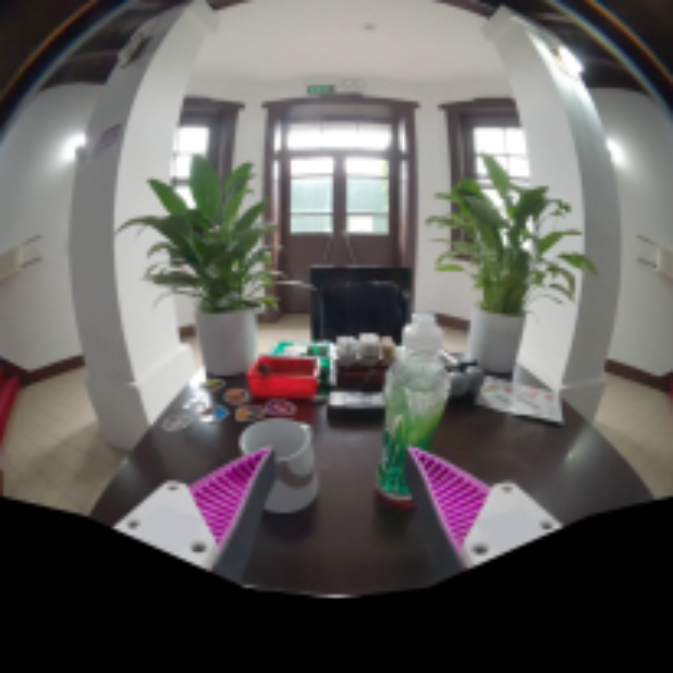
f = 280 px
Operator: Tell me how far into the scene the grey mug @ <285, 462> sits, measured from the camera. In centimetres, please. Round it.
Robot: 27 centimetres.
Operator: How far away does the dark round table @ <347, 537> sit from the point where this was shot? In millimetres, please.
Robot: Roughly 273 millimetres from the viewpoint.
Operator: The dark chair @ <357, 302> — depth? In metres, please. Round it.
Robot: About 1.10 metres from the camera.
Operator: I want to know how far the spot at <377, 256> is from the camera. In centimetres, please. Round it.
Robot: I'd say 332 centimetres.
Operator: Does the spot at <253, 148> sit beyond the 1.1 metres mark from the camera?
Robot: Yes.
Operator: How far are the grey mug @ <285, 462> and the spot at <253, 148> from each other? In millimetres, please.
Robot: Close to 3512 millimetres.
